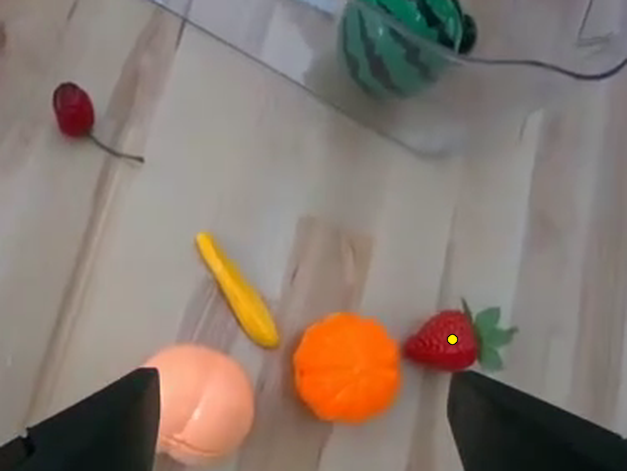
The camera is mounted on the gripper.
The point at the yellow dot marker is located 18.3 cm from the end effector's fingertips.
